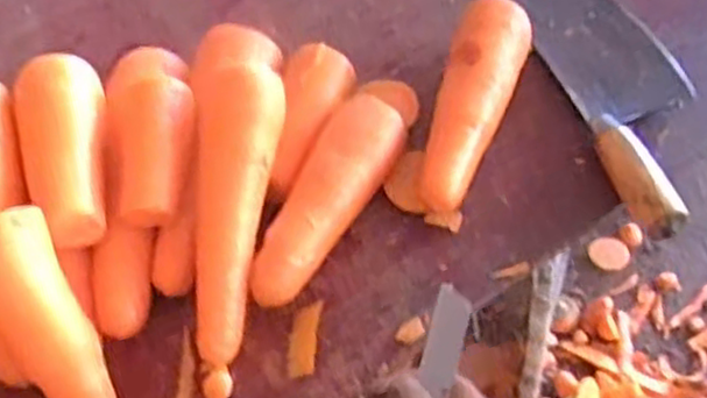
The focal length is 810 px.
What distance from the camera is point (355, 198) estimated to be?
0.542 metres

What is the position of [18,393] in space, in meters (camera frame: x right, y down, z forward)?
(-0.210, 0.124, 0.529)

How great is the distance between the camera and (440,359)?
1.433 feet

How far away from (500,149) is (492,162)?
12mm

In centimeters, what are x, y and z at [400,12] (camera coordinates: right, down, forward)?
(3.9, -15.2, 67.4)

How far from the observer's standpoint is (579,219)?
53.5 centimetres

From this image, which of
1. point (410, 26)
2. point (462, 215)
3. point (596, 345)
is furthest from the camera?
point (596, 345)

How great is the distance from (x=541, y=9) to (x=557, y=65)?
63 mm

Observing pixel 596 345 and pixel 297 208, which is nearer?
pixel 297 208

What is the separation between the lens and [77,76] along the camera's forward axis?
557 mm

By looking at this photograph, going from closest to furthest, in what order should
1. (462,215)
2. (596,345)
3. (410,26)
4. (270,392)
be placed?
(270,392)
(462,215)
(410,26)
(596,345)

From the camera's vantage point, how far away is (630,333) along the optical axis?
84.0 centimetres

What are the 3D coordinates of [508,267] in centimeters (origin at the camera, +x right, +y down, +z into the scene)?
(10.2, 4.5, 52.5)

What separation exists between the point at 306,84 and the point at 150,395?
234 mm

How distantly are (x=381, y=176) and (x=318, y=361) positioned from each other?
0.133 m

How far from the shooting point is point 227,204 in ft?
1.703

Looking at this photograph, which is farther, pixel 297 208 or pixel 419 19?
pixel 419 19

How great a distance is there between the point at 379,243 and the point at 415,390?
0.492ft

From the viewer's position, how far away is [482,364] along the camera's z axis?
32.31 inches

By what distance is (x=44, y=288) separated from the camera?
48.3cm

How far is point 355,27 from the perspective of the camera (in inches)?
26.41

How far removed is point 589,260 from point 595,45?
13.37 inches

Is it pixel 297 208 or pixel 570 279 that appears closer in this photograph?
pixel 297 208
